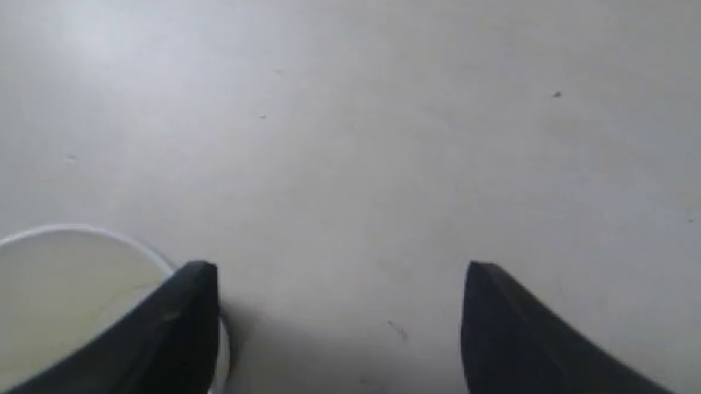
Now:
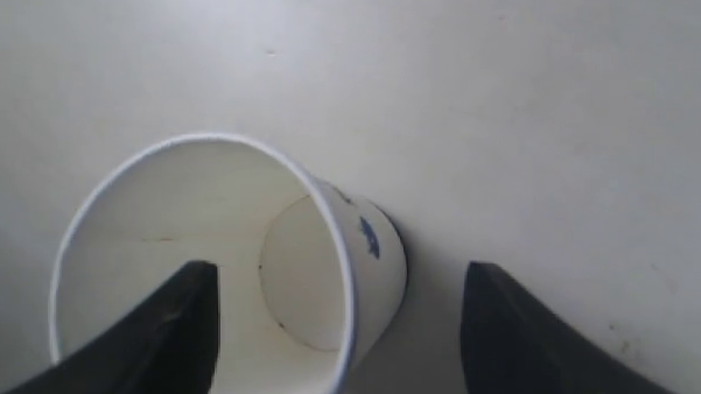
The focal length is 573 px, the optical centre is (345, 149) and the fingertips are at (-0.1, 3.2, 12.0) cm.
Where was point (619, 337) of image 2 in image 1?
[369, 389]
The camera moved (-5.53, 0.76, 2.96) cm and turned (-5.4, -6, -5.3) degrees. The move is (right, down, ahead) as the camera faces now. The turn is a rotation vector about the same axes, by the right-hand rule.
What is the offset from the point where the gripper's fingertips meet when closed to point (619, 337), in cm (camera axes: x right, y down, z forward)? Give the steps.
Same point in image 1: (369, 389)
Lens distortion: small
Corrected for the turn = (369, 389) rotated by (5.4, 6, 5.3) degrees = (408, 333)
Parallax in x = 408 − 619 = -211 px
Pixels from centre = 408 − 345 = 63 px
Depth = (focal length × move right − pixels from centre × move ahead) ÷ parallax = (573 × (-5.53) − 63 × 2.96) ÷ (-211) = (-3168.69 − 186.48) ÷ (-211) = -3355.17 ÷ (-211) = 15.9 cm
Right of the camera ≈ 7.5 cm
Down from the camera ≈ 5.1 cm
Offset = (right, down, depth) − fingertips = (7.5, 5.1, 15.9) − (-0.1, 3.2, 12.0) = (7.6, 1.9, 3.9) cm
Is that point where the fingertips would close? no
